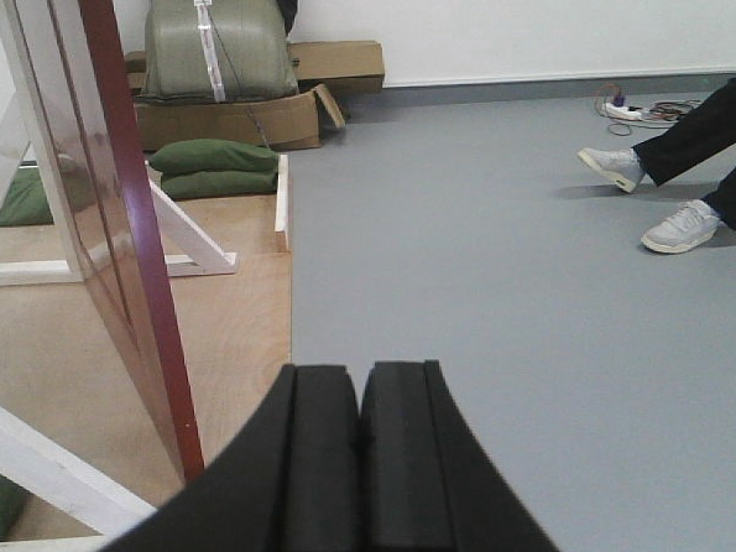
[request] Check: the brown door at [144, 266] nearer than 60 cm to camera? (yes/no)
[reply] No
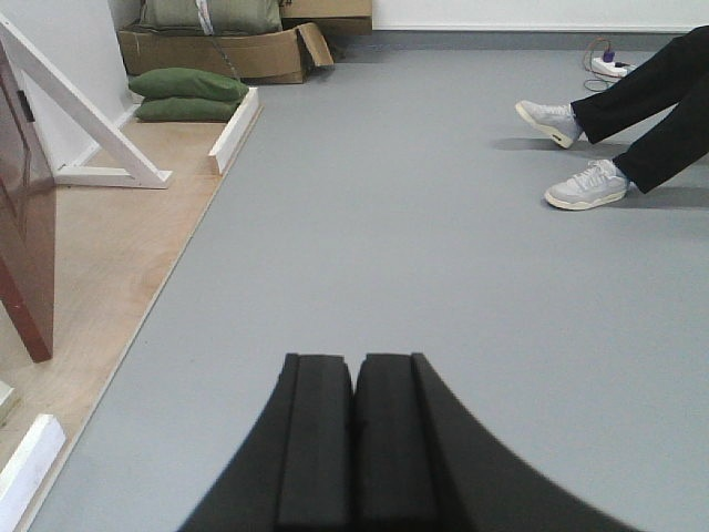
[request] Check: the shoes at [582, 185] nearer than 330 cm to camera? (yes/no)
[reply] Yes
